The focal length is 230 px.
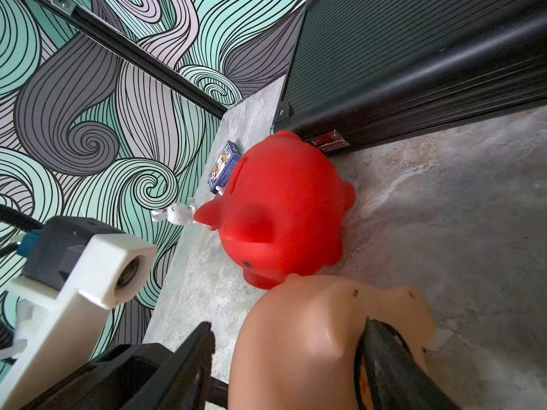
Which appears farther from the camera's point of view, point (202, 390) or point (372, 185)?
point (372, 185)

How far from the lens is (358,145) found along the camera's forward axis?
21.0 centimetres

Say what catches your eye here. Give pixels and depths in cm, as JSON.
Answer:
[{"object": "red pig", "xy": [282, 206], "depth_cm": 16.1}]

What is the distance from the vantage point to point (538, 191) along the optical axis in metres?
0.120

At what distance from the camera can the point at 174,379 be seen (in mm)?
71

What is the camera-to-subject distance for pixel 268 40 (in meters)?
0.430

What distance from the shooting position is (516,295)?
0.377 ft

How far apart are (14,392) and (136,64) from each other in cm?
65.7

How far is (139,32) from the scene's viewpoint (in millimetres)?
522

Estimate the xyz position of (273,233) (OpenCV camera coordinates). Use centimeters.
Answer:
(0.1, 1.8, 16.0)

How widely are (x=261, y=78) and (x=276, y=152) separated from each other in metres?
0.419

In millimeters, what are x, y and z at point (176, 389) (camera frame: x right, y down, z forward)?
(-29, 52, 71)

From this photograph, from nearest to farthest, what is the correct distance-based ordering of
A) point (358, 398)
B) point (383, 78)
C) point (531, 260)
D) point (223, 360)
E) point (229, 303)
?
point (358, 398) → point (531, 260) → point (383, 78) → point (223, 360) → point (229, 303)

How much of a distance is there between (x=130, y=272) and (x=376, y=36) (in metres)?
0.224

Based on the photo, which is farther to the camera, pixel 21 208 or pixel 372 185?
pixel 21 208

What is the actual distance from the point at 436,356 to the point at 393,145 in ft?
0.489

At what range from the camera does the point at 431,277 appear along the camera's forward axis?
0.146 m

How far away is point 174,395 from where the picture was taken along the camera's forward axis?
7.0cm
